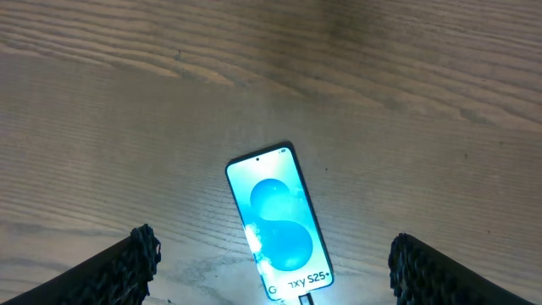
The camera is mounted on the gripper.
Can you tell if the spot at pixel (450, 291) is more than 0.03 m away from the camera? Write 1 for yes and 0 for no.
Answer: 1
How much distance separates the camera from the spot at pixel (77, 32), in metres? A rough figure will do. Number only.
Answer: 0.30
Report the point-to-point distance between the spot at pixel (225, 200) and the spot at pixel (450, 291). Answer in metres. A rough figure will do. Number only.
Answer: 0.25
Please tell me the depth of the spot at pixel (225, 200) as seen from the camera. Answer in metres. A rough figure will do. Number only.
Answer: 0.30
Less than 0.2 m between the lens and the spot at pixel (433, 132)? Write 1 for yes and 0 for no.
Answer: 0
